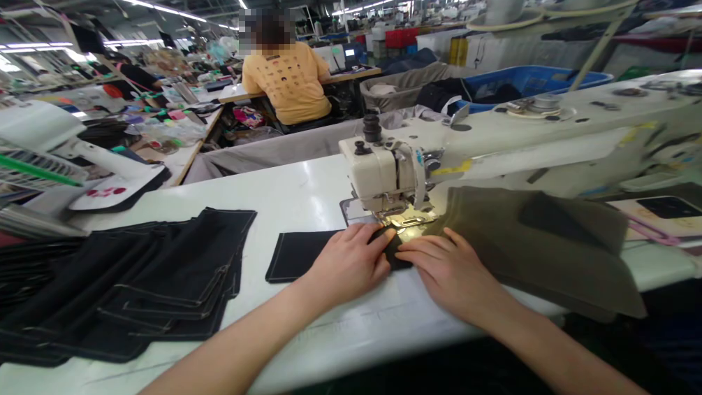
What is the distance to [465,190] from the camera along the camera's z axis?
422 mm

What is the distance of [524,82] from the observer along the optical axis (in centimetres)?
116.4

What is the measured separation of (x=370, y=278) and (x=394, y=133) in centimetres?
23.8

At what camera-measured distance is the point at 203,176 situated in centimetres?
80.7

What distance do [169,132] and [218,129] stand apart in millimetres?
493

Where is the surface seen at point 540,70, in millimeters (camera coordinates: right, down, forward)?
(1034, -913, 1073)

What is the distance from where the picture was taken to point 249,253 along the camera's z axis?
38.8 cm

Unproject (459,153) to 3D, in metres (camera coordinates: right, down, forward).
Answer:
(0.113, -0.060, 0.219)

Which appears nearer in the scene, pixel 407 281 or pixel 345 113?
pixel 407 281

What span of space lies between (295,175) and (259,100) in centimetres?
165.4

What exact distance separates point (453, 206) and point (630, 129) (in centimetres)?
24.2

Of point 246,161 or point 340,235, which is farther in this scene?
point 246,161

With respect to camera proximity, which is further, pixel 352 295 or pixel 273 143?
pixel 273 143

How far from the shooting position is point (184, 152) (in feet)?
2.902

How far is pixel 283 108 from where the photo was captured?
1295 millimetres

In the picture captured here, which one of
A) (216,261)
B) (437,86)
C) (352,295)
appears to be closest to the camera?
(352,295)

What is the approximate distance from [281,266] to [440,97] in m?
1.066

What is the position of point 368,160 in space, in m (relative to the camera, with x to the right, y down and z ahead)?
(0.017, -0.049, 0.212)

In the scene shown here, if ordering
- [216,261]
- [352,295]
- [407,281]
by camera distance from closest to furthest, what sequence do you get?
[352,295]
[407,281]
[216,261]

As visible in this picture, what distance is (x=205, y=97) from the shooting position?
1.807 meters

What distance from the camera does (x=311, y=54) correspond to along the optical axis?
114.3 cm

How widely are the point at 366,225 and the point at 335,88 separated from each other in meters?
1.761

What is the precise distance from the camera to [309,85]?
119.1 centimetres
